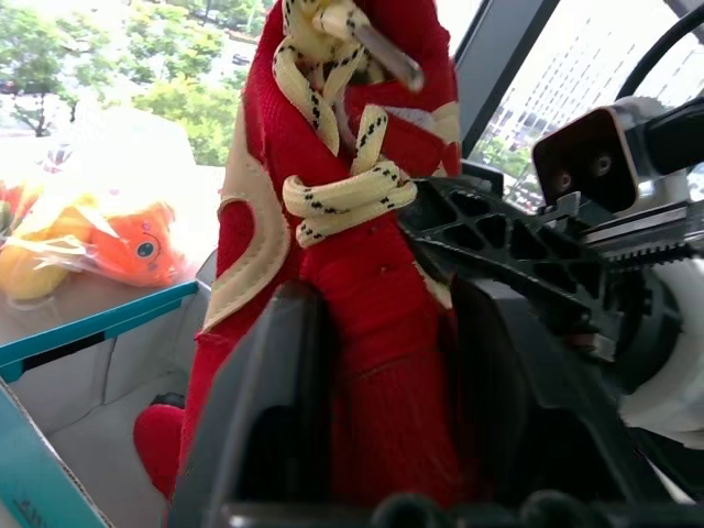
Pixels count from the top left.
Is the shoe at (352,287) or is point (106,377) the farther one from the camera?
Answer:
point (106,377)
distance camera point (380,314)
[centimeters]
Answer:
approximately 8.2 cm
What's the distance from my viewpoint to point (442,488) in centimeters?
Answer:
approximately 7.7 cm
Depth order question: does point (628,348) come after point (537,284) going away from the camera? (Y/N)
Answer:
Y
